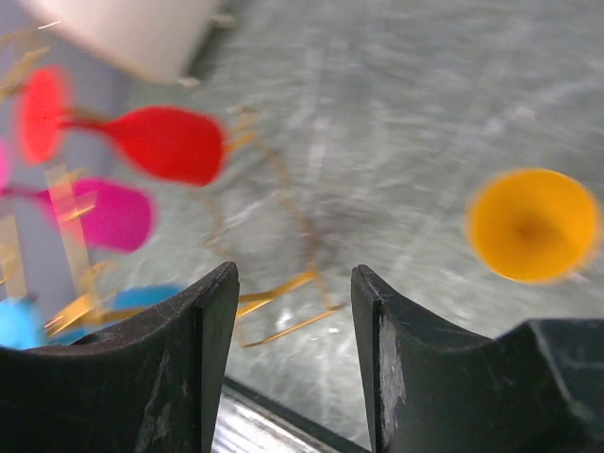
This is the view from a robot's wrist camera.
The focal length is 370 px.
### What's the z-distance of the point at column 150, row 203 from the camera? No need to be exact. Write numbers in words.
forty-five centimetres

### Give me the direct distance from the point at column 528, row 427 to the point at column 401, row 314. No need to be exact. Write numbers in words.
five centimetres

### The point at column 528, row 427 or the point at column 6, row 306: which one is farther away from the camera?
the point at column 6, row 306

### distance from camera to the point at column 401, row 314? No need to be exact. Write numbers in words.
nine centimetres

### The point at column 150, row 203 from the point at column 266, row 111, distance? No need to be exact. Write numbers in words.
twenty-five centimetres

